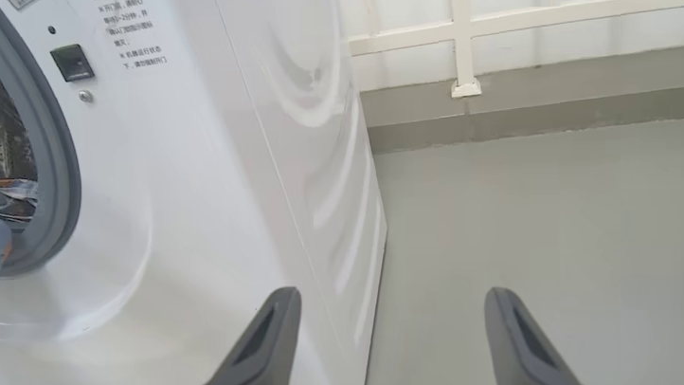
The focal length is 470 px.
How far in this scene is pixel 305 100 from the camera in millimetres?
447

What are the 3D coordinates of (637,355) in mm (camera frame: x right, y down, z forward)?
(348, 192, 509)

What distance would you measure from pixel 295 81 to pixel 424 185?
569 mm

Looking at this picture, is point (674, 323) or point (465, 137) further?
point (465, 137)

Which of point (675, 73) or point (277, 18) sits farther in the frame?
point (675, 73)

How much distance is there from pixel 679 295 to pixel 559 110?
51.2 centimetres

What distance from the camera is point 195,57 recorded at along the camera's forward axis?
0.282 meters

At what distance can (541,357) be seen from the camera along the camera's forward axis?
77 mm

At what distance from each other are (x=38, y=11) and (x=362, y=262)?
425mm

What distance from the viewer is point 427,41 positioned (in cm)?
102.2

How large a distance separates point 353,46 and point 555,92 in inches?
18.02

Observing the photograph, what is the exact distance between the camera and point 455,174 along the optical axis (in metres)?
0.952

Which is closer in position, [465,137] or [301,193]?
[301,193]

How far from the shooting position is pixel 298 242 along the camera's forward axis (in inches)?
15.74

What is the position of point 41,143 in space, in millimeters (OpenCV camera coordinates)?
(-217, -35, 349)

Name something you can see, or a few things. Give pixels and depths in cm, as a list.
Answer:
- white railing (628, 5): 93.0 cm

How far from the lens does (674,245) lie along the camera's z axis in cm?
63.8

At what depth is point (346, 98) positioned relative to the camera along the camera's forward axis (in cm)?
60.2
